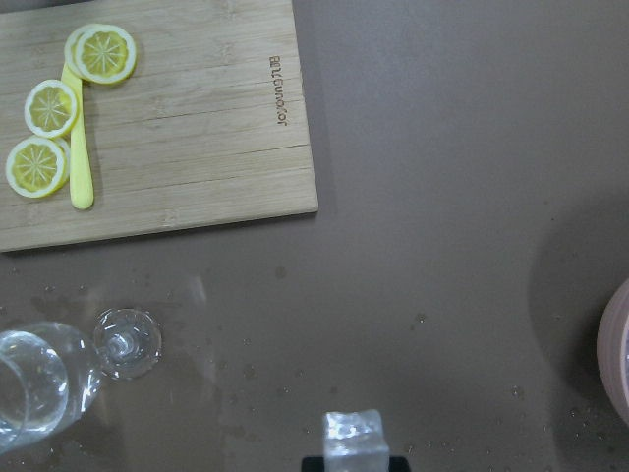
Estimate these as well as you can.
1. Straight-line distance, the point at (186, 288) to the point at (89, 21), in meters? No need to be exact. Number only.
0.29
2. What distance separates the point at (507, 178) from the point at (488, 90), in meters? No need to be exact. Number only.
0.09
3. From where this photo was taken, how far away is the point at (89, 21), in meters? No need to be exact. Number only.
0.45
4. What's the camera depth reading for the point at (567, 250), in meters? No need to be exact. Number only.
0.44
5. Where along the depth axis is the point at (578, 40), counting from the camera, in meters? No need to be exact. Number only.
0.45
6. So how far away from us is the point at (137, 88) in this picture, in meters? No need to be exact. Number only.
0.45
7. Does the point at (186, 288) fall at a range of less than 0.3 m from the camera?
No
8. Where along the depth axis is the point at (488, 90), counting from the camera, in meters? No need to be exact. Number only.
0.45
